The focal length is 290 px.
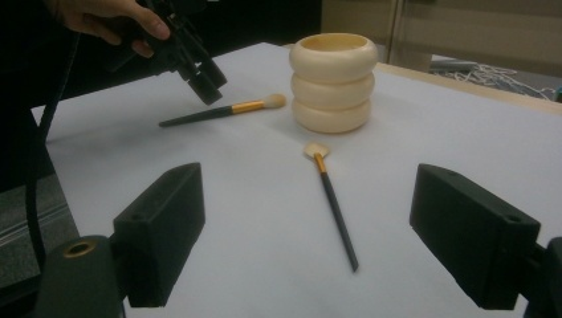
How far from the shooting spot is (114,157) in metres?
0.347

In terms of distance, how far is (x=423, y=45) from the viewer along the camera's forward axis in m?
1.536

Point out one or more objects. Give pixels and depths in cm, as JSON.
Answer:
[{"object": "thinner brush", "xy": [329, 192], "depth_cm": 26.5}]

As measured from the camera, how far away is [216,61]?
24.07 inches

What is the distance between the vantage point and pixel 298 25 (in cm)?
156.8

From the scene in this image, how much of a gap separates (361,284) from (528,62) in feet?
5.146

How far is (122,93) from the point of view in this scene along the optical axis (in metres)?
0.507

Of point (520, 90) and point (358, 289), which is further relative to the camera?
point (520, 90)

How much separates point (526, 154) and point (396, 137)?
0.420 feet

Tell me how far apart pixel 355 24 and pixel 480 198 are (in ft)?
6.232

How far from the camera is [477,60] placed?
139.0 centimetres

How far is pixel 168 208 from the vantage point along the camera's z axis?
0.232ft

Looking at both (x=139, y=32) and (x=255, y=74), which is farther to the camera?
(x=255, y=74)

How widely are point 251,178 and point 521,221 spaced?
250mm

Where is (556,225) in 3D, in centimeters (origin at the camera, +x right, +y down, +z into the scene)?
(21.6, 5.3, 22.4)

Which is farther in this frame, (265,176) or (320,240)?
(265,176)

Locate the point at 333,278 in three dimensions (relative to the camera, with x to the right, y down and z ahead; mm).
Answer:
(37, 85, 203)

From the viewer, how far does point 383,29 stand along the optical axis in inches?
64.29
